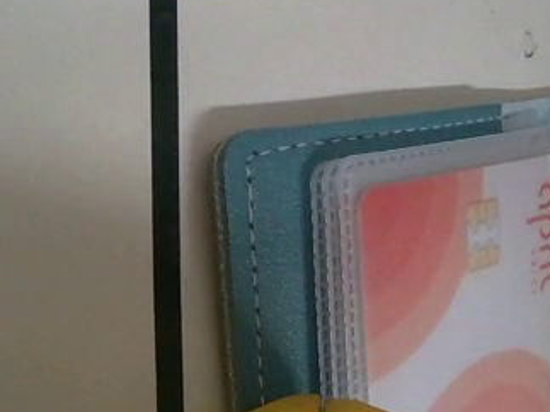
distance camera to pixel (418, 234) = 0.099 m.
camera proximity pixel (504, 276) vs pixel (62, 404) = Pixel (62, 404).
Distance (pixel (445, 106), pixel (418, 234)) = 0.031 m.
